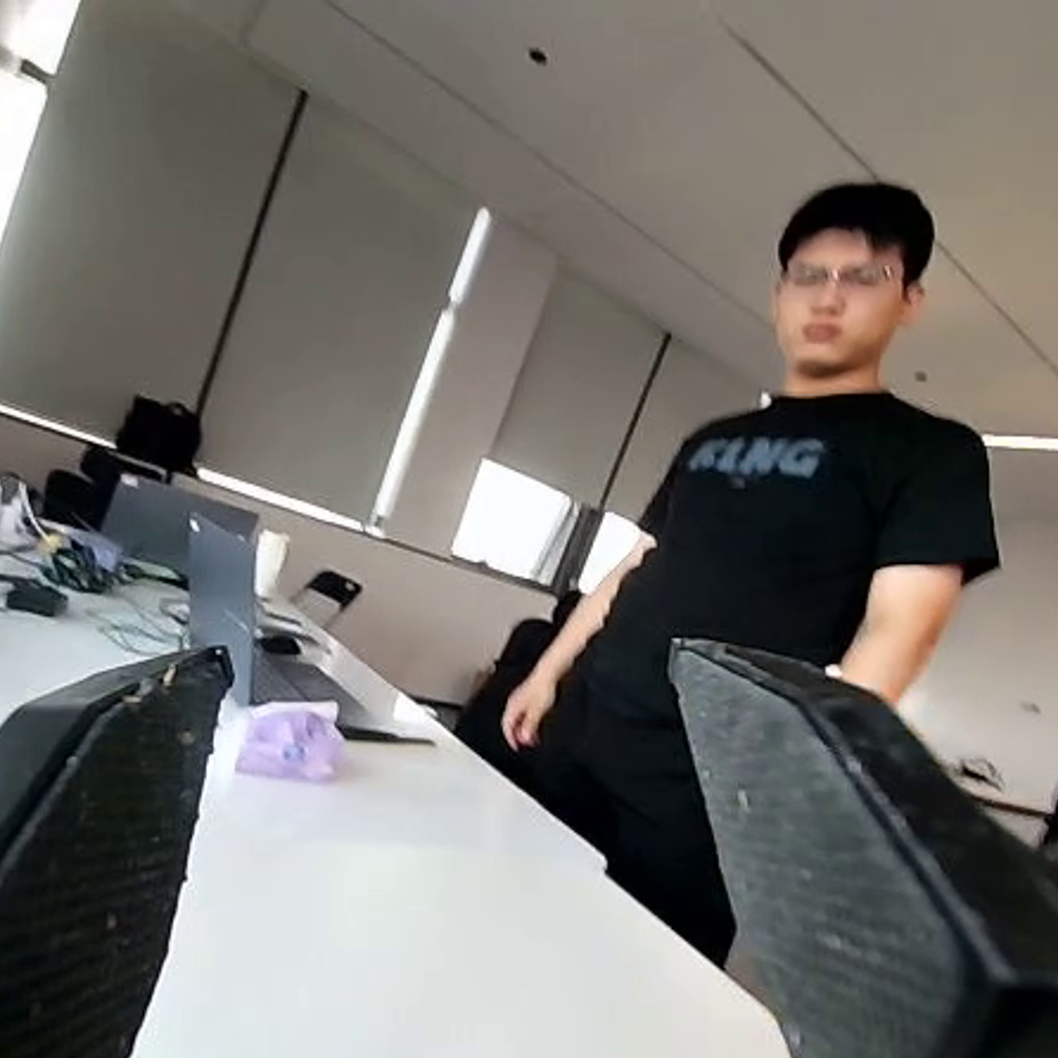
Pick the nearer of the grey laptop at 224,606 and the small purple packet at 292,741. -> The small purple packet.
